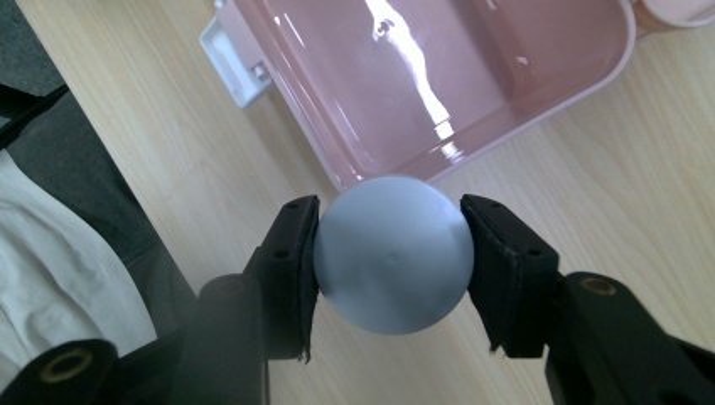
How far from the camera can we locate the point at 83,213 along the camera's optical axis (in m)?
0.389

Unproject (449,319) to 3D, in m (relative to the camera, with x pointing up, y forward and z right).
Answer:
(-0.105, 0.325, 0.082)

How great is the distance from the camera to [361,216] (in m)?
0.089

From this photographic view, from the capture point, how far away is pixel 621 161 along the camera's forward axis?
11.78 inches

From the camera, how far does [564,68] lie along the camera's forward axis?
0.229 m

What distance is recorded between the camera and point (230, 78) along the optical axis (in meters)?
0.201

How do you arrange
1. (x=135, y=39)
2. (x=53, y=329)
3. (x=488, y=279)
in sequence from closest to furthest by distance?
(x=488, y=279) < (x=135, y=39) < (x=53, y=329)

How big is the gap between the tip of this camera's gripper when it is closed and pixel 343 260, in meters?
0.027

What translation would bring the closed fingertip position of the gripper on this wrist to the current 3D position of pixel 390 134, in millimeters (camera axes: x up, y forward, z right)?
(63, 190, 19)

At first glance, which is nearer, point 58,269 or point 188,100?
point 188,100

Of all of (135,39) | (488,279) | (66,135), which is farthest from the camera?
(66,135)

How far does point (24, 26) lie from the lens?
91.4cm

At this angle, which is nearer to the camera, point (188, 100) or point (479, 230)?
point (479, 230)

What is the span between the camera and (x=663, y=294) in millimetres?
313

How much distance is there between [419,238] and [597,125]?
28.5cm

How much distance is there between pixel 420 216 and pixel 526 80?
24.9 centimetres

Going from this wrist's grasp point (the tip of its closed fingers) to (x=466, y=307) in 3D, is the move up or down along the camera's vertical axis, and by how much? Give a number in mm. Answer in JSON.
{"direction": "down", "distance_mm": 87}

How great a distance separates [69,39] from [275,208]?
0.223m

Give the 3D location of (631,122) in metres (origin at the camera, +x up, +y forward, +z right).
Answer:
(0.065, 0.294, 0.222)

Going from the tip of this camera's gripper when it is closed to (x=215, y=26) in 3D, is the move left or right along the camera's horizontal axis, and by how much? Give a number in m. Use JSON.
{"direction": "left", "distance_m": 0.083}

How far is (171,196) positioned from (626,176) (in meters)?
0.387

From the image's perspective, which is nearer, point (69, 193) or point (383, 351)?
point (383, 351)

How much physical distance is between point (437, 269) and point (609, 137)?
0.947 ft

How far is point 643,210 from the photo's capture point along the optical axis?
304 millimetres

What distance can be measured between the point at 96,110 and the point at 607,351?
1.256 ft

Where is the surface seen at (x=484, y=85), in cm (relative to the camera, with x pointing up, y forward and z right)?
(9.4, 29.3, 10.2)

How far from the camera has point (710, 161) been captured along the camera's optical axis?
295 mm
